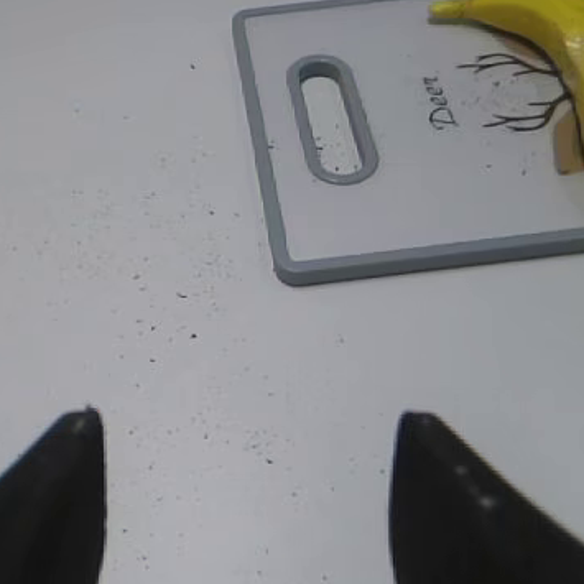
Please tell me how far I should go up or down in the tool frame to center on the glossy yellow plastic banana. I need it in centimeters. Answer in JSON. Count down as positive.
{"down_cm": -2.9}
Sideways move to line up with the grey-rimmed white cutting board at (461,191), please. I need it in centimeters. Answer in JSON. Positive means right.
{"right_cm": 11.7}
How should I move, left or right, to get my gripper in line with the glossy yellow plastic banana? Answer in JSON.
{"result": "right"}
